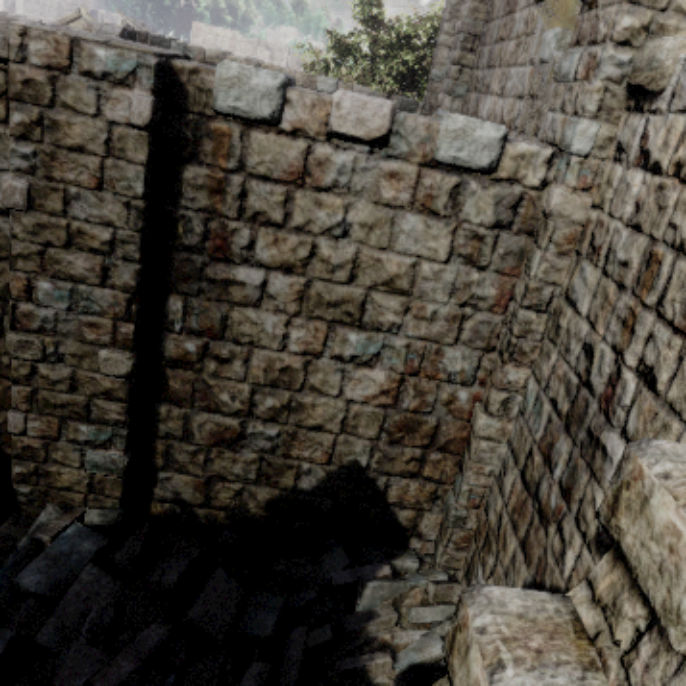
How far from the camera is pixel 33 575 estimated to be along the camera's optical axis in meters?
6.48

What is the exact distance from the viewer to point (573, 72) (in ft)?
20.6

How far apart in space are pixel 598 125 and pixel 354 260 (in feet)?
9.07

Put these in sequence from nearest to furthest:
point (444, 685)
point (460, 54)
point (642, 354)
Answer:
point (444, 685) → point (642, 354) → point (460, 54)

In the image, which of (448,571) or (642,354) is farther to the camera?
(448,571)

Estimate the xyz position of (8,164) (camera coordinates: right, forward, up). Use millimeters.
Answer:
(-3370, 6390, 1811)

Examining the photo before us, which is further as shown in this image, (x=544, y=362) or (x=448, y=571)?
(x=448, y=571)

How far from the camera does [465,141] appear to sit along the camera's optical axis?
20.1ft

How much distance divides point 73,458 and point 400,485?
155 inches

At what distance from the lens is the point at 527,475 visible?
6394mm

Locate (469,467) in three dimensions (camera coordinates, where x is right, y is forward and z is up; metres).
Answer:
(1.55, 7.38, -1.51)

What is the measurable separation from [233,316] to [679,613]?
5.57 metres

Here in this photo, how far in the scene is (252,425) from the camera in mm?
7553

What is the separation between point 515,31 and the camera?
1058 centimetres

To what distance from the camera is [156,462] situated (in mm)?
7778

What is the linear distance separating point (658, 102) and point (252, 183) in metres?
3.86

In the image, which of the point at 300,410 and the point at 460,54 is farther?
the point at 460,54

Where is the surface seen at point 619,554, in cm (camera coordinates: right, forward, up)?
(117, 254, -89)

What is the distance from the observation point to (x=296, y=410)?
746 cm

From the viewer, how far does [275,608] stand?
7.11 meters

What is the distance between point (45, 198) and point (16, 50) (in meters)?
1.32

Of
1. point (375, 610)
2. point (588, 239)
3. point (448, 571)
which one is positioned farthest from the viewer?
point (448, 571)

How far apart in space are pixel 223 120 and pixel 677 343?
4.60 metres
